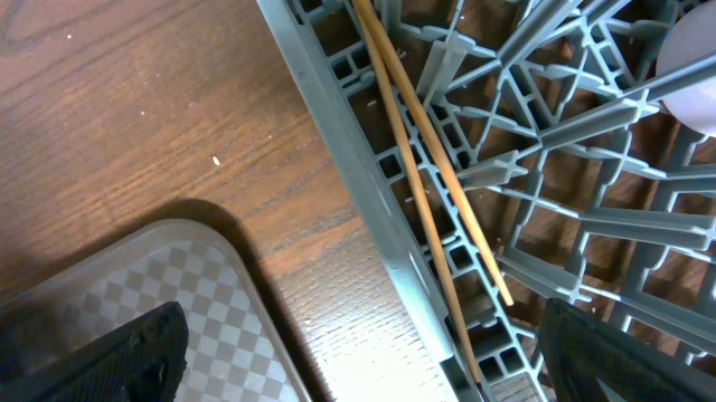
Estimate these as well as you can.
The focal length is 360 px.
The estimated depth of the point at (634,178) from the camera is 22.1 centimetres.
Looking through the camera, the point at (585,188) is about 22.5 centimetres away.
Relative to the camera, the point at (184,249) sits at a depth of 24.5 centimetres.
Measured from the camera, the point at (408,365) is 23.5 centimetres away.
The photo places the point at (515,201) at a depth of 22.8 centimetres.
